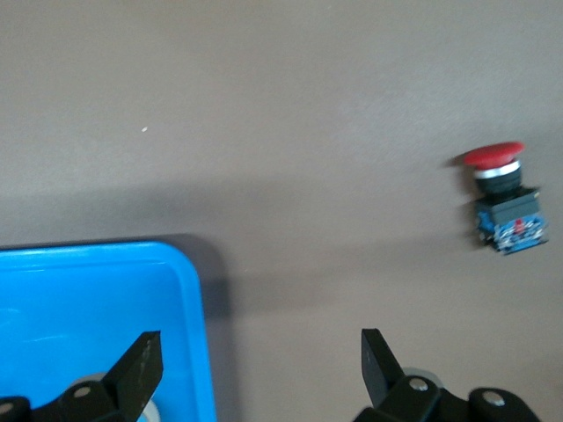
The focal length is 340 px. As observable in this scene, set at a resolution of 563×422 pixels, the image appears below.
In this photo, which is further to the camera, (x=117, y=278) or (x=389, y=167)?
(x=117, y=278)

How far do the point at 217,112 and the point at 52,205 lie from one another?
0.545ft

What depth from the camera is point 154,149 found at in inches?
11.08

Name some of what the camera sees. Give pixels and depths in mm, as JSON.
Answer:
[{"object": "red pushbutton", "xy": [500, 198], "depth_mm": 248}]

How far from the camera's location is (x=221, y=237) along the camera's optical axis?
0.289m

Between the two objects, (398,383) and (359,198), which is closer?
(398,383)

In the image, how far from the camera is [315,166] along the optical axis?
277mm

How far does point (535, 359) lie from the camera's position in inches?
11.42

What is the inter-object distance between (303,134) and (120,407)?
0.715 ft

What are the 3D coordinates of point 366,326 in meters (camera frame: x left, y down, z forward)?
(-0.072, 0.099, 0.294)

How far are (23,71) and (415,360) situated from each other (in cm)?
41.1

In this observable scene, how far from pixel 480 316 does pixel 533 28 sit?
0.754 feet

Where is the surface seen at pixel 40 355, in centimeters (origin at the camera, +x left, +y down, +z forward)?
(22.4, 13.2, 31.1)

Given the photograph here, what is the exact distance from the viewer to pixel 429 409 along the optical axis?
0.093 m

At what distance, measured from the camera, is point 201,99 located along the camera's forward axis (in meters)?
0.274

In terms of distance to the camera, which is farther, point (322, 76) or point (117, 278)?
point (117, 278)

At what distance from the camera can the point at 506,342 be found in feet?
0.949

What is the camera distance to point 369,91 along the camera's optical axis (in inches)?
10.49
